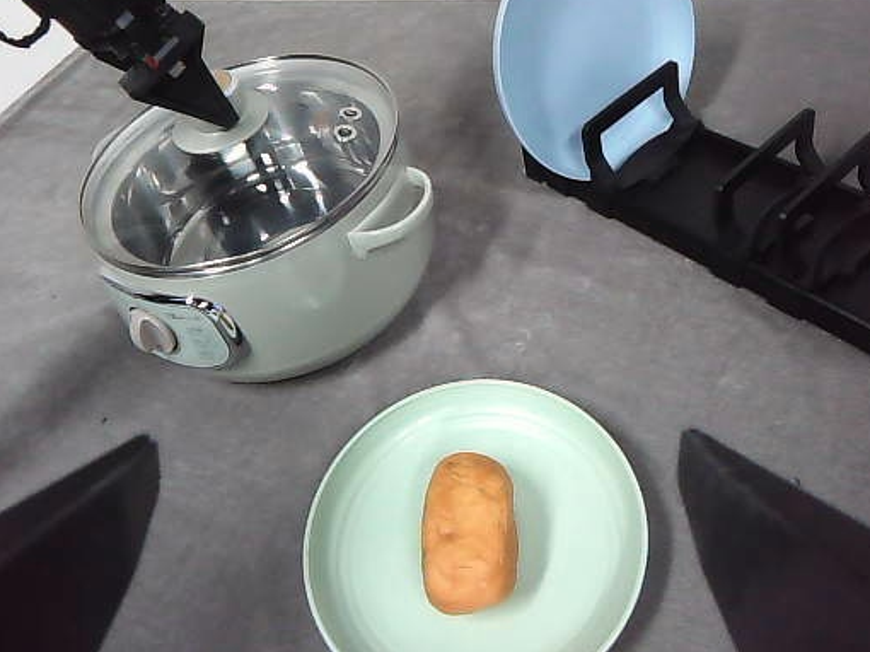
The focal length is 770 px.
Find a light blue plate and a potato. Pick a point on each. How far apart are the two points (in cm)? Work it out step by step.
Light blue plate: pixel (596, 28), depth ~ 62.9 cm
Potato: pixel (471, 533), depth ~ 41.4 cm
Offset across the image ~ 35.8 cm
Depth offset = 62.9 - 41.4 = 21.5 cm
Distance = sqrt(offset across the image**2 + depth offset**2) = sqrt(35.8**2 + 21.5**2) = 41.8 cm
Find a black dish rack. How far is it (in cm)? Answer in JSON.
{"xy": [746, 215], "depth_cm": 57.6}
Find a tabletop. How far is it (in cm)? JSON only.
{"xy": [575, 294], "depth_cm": 58.1}
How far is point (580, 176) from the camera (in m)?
0.62
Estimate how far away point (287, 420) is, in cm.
56.0
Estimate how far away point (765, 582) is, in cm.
9.9
